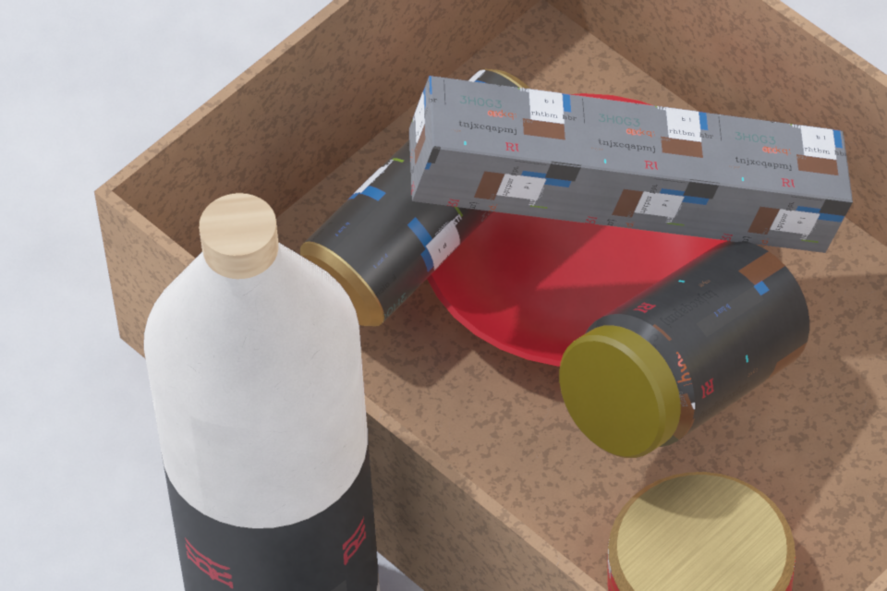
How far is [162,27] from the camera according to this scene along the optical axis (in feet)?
6.084

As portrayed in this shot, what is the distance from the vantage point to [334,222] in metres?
1.682

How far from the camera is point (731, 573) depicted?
1615mm

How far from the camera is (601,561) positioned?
65.38 inches

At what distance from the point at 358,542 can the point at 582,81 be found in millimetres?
363

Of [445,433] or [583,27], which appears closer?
[445,433]

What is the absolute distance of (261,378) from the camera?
1.425m

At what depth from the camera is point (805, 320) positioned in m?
1.650

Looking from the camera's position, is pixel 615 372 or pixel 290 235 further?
pixel 290 235

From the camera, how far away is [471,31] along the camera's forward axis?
71.58 inches

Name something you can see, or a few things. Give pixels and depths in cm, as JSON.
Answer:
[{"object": "bottle", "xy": [261, 415], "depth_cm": 143.2}]

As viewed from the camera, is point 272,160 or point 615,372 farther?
point 272,160

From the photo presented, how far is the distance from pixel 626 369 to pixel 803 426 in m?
0.148

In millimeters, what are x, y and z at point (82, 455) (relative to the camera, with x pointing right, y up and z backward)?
(-172, -76, -1705)

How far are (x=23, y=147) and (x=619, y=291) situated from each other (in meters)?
0.315

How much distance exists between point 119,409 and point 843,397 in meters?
0.347

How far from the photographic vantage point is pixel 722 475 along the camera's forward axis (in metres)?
1.648

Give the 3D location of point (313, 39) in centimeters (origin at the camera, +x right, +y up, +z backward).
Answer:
(-6.2, 12.2, -170.2)
